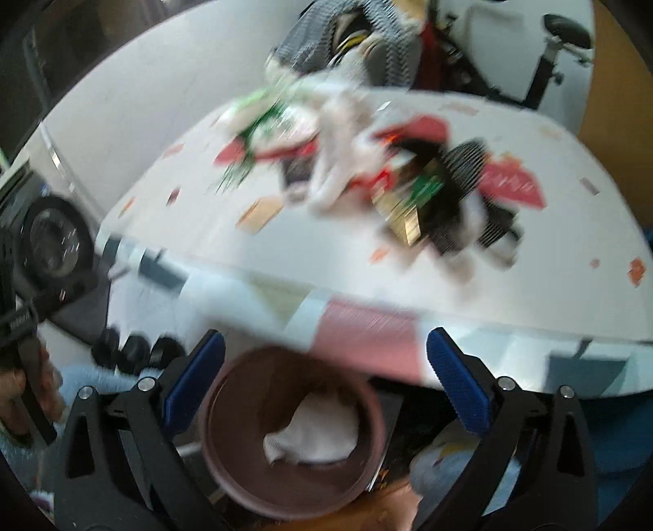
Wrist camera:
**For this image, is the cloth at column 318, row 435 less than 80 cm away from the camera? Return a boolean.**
true

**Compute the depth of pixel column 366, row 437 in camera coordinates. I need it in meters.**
Around 0.380 m.

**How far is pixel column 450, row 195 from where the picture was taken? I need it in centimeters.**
17.7 cm.

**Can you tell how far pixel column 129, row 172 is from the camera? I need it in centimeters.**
91.3 cm.

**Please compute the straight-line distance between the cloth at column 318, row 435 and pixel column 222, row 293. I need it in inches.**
Roughly 14.5 in.

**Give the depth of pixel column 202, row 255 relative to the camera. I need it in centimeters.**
Looks like 24.8 cm.

